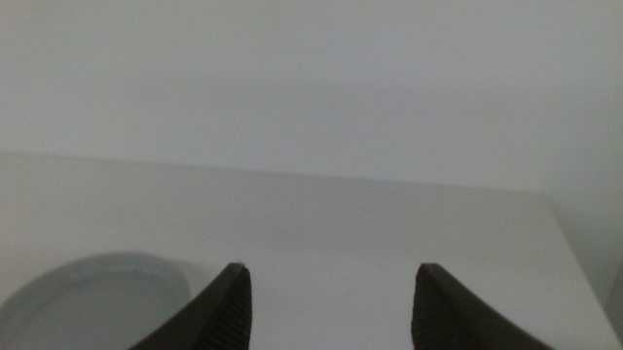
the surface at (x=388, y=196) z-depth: 65 cm
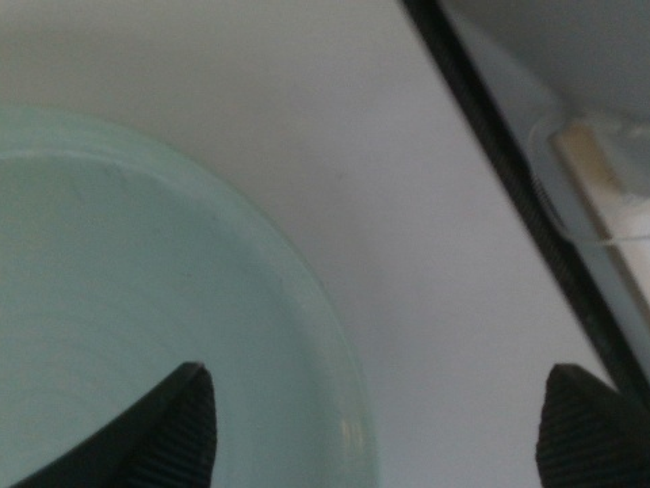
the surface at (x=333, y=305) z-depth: 17 cm
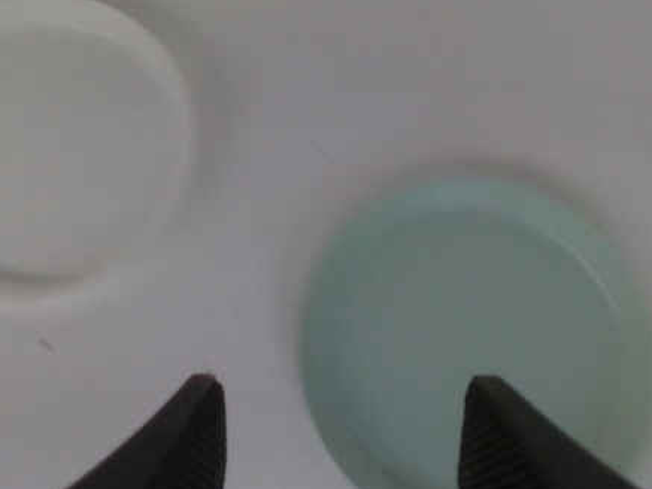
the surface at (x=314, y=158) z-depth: 40 cm
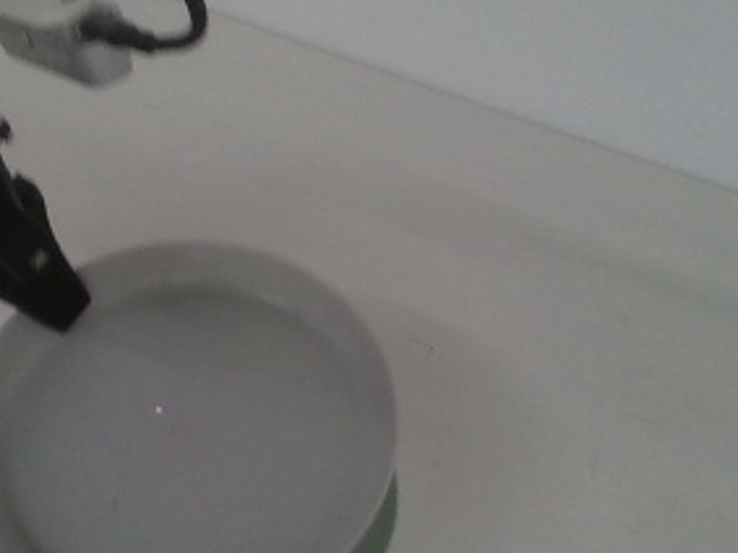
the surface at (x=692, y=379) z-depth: 61 cm
